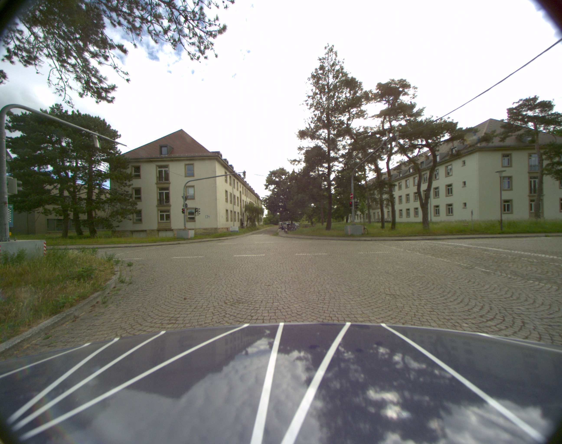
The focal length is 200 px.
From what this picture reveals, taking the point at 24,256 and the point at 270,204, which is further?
the point at 270,204

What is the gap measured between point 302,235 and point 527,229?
20.0 meters

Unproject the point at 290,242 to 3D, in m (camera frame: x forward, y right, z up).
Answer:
(16.13, 0.66, -1.47)

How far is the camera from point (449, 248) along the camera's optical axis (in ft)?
34.9

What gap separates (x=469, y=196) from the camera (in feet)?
103

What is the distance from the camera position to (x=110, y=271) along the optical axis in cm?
690

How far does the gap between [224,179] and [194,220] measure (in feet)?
29.2

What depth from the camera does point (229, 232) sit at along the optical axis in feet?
97.8

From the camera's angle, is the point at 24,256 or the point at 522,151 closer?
the point at 24,256

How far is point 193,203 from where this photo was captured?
30.6 meters

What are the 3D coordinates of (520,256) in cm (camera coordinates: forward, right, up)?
(848, 1024, -138)

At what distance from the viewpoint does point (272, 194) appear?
122 feet

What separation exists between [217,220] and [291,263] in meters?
25.0

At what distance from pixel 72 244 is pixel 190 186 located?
15767 mm

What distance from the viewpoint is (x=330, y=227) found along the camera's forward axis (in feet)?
89.1

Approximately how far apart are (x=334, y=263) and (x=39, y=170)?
1534 inches

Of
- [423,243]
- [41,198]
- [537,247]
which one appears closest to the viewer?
[537,247]

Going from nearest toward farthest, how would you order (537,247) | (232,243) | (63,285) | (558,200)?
(63,285), (537,247), (232,243), (558,200)

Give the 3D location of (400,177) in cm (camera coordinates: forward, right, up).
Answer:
(4933, 2948, 1162)

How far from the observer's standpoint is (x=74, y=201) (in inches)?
913

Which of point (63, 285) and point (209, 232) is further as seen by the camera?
point (209, 232)

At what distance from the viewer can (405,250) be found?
10.6m

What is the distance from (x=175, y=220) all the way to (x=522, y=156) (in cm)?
5383
